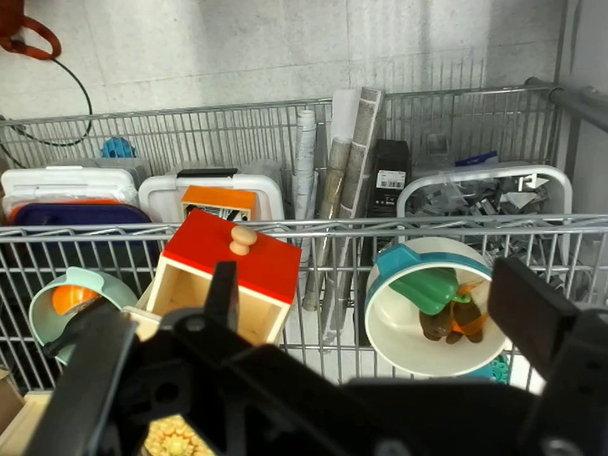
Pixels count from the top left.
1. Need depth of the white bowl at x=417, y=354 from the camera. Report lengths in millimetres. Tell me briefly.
The white bowl at x=417, y=354 is at a depth of 444mm.
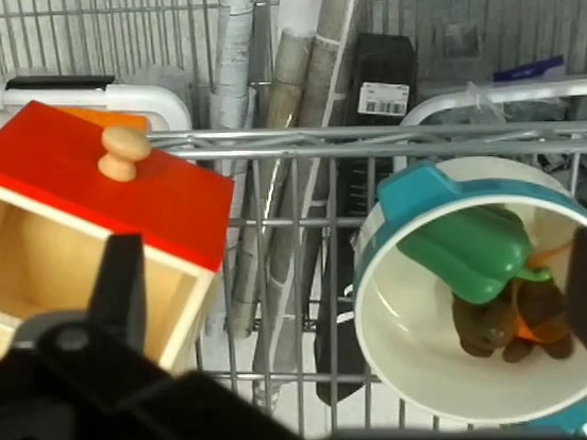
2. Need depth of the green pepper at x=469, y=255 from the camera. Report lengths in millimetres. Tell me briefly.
The green pepper at x=469, y=255 is at a depth of 376mm.
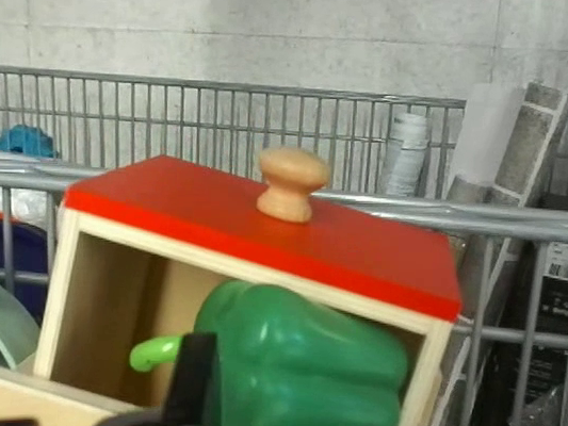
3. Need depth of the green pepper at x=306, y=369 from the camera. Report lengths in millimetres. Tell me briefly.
The green pepper at x=306, y=369 is at a depth of 190mm.
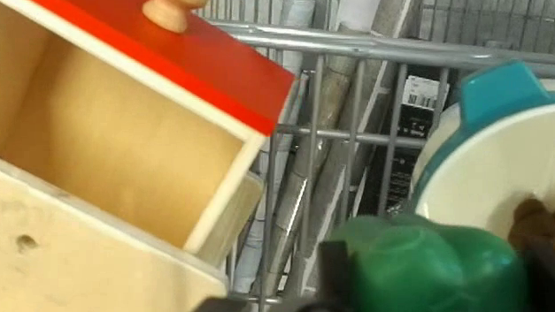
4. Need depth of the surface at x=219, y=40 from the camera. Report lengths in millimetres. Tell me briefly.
The surface at x=219, y=40 is at a depth of 289mm.
